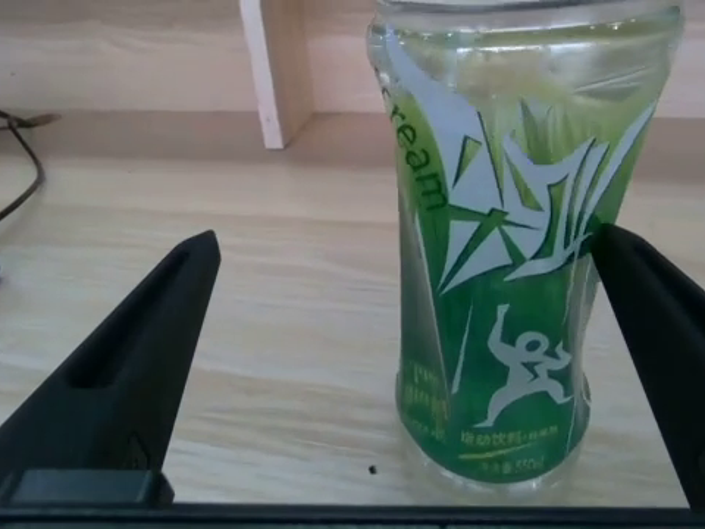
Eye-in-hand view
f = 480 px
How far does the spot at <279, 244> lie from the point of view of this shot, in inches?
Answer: 12.8 inches
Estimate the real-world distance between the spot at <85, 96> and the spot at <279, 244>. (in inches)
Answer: 17.3 inches
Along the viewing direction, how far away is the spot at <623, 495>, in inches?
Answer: 6.8 inches
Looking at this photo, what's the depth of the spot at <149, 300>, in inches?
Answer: 3.8 inches
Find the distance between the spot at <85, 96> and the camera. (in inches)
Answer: 23.8 inches
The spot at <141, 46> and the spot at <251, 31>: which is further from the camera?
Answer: The spot at <141, 46>
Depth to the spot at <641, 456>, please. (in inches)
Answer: 7.2 inches
